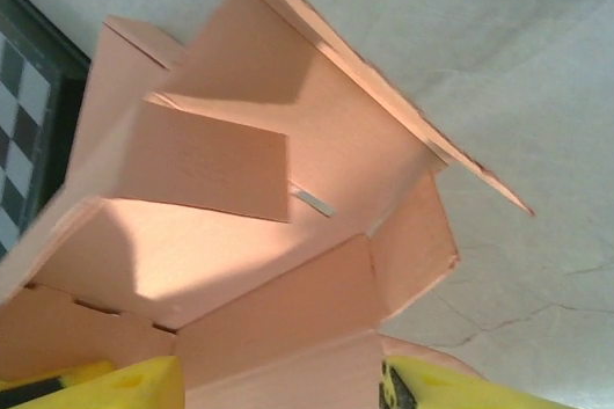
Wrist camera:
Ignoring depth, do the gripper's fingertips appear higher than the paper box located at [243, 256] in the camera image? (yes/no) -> No.
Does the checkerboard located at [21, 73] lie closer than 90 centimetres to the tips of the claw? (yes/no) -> Yes.
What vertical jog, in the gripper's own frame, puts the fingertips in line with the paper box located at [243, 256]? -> 0.036 metres down.
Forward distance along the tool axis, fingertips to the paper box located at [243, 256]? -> 0.105 metres.
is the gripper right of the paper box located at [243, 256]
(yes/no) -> Yes.
